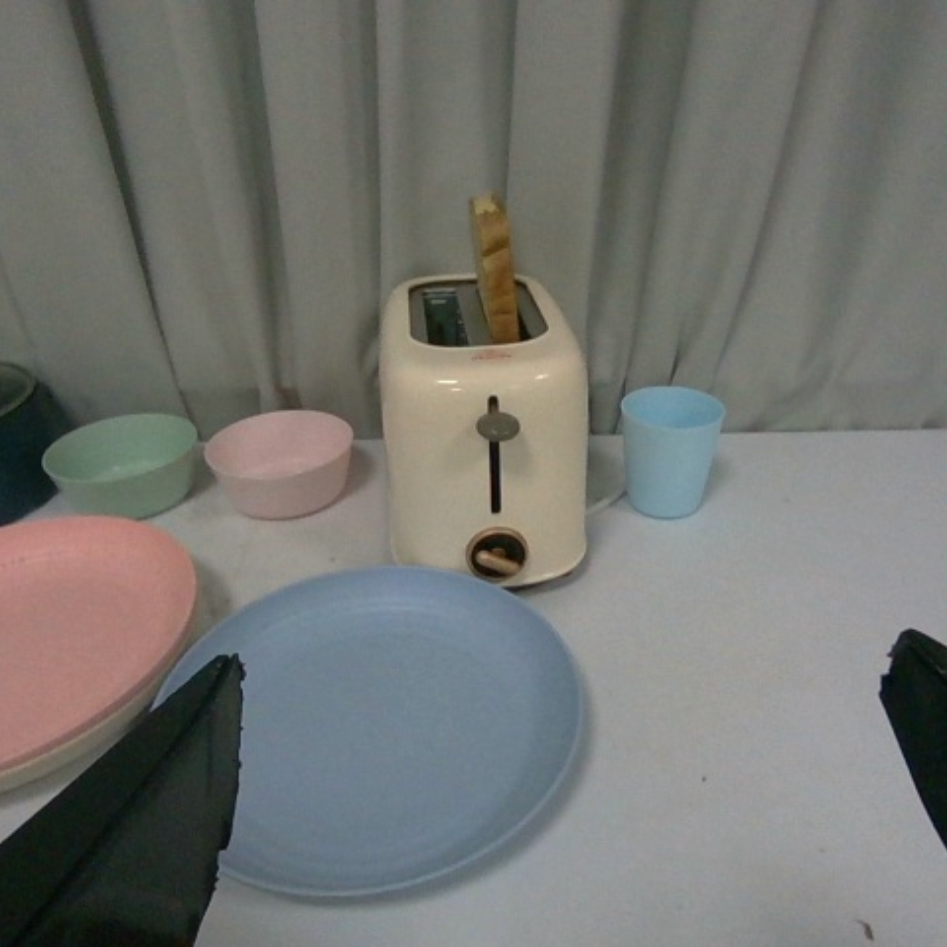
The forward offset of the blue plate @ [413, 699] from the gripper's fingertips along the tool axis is 0.25m.
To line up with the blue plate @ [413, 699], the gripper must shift left.
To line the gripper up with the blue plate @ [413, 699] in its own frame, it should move 0.04m to the left and 0.26m down.
